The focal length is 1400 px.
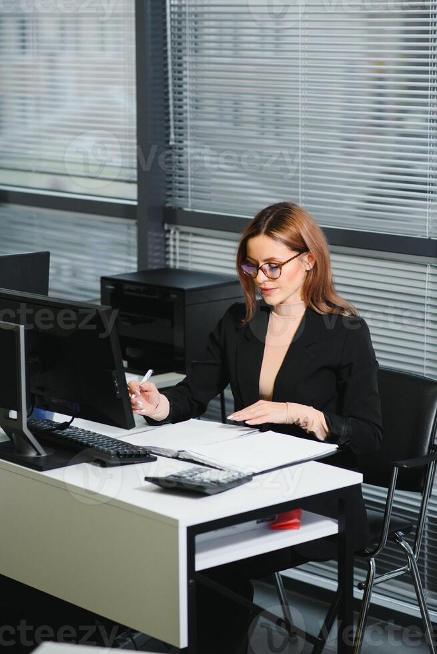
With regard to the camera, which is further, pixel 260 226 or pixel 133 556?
pixel 260 226

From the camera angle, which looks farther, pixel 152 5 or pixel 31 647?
pixel 152 5

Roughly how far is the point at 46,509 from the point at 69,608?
1.42m

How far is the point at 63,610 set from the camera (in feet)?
15.0

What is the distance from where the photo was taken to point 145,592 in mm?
2943

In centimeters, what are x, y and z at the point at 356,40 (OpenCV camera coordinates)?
(47, -98, 482)

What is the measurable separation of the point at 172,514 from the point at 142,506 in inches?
4.0

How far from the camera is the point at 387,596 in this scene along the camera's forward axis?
197 inches

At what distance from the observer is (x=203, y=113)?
5.69 meters

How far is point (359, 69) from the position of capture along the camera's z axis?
4.83 m

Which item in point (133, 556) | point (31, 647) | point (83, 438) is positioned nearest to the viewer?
point (133, 556)

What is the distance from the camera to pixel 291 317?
13.3 feet

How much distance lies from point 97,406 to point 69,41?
3.52 meters

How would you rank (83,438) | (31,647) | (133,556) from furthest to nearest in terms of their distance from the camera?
(31,647) → (83,438) → (133,556)

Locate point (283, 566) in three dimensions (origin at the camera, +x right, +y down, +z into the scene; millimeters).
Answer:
(167, 619, 3620)

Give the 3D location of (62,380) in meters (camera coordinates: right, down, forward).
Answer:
(-0.38, 0.13, 3.44)

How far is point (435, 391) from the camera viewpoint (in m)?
4.07

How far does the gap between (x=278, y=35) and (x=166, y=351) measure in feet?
4.07

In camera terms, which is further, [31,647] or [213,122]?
[213,122]

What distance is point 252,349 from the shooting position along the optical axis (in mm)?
4090

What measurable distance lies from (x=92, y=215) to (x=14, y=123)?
88 cm

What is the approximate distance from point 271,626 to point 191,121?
212 cm

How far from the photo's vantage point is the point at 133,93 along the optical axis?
6.14 meters
